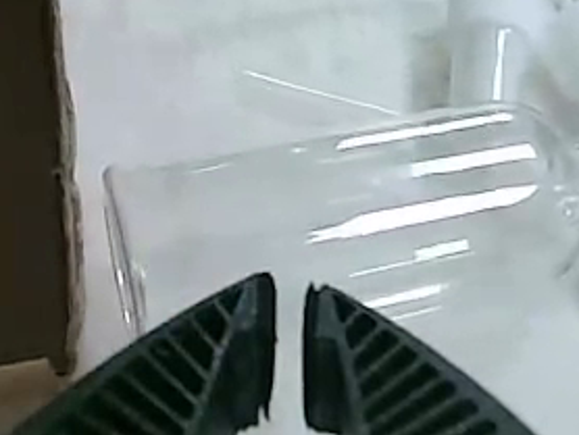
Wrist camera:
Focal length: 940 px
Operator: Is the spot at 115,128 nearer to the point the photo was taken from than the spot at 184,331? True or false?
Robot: False.
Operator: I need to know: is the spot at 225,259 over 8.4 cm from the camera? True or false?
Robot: True.
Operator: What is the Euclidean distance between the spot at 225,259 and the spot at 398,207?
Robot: 4 cm.
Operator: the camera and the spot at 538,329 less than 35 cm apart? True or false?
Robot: True.
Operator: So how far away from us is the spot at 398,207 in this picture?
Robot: 22 cm.
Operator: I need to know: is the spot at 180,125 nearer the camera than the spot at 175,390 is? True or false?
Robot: False.
